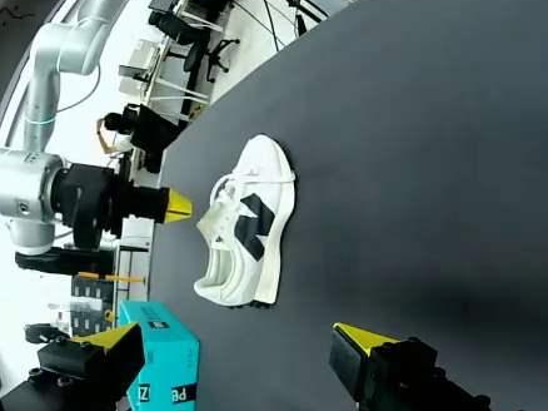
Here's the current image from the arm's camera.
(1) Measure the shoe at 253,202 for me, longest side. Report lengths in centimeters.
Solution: The longest visible dimension of the shoe at 253,202 is 27.5 cm.
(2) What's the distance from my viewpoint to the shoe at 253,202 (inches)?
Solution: From the lens, the shoe at 253,202 is about 15.7 in away.
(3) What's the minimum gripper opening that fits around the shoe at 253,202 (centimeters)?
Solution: From the image, the width of the shoe at 253,202 is estimated at 11.8 cm.
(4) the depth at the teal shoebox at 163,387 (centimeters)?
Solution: The distance between the lens and the teal shoebox at 163,387 is 56.4 cm.
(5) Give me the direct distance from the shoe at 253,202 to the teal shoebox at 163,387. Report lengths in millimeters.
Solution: Measured in 3D, the distance from the shoe at 253,202 to the teal shoebox at 163,387 is 518 mm.
